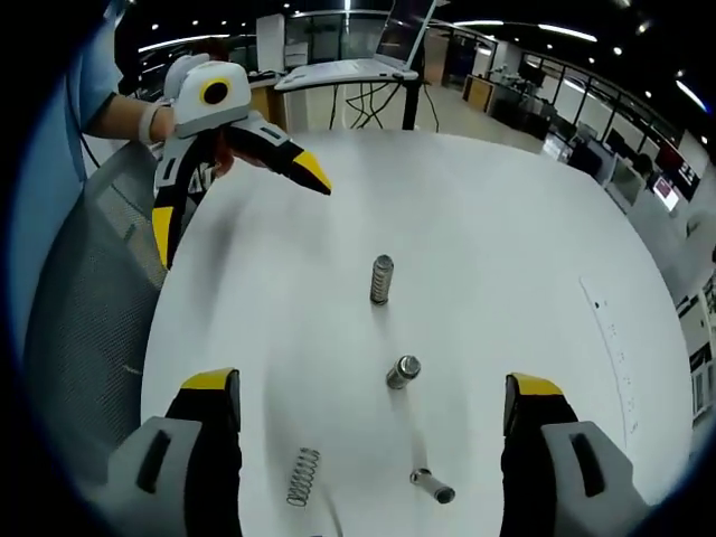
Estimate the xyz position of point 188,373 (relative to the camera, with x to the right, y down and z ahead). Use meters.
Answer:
(-0.167, 0.094, 0.160)

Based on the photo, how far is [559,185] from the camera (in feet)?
1.385

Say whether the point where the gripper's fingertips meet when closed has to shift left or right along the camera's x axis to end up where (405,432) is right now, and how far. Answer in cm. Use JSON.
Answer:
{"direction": "right", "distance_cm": 2.5}

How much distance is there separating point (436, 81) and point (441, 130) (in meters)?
3.159

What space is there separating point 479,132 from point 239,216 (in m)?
3.539

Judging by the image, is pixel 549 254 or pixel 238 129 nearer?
pixel 238 129

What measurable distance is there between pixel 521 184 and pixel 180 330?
1.945ft

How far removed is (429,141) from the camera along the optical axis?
0.449 m

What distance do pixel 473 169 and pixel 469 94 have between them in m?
5.064

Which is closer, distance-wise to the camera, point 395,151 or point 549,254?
point 549,254

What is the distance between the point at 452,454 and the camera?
5.38 inches

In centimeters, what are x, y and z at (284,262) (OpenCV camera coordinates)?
(-8.7, -1.1, 23.9)

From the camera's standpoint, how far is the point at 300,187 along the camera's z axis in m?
0.320

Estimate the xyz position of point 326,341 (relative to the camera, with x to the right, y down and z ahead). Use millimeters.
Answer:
(-35, 58, 192)

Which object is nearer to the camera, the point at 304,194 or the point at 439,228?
the point at 439,228

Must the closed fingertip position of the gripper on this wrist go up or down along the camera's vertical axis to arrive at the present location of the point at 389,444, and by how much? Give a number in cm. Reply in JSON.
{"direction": "down", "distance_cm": 6.8}

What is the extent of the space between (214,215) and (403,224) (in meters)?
0.266

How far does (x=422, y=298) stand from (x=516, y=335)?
107 mm

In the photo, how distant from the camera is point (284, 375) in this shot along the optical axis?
6.78 inches

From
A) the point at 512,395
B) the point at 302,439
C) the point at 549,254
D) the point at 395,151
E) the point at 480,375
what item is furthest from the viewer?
the point at 395,151

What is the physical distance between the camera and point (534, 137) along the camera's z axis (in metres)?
3.193

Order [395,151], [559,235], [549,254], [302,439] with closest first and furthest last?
1. [302,439]
2. [549,254]
3. [559,235]
4. [395,151]

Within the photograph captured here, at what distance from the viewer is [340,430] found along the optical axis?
0.150 meters

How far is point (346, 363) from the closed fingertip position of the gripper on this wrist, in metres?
0.062

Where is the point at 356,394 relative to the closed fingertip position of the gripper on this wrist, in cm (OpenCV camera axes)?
(-1.3, 3.3, 4.2)

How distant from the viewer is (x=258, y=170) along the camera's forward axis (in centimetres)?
35.3

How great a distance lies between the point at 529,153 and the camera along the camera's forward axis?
50.7cm
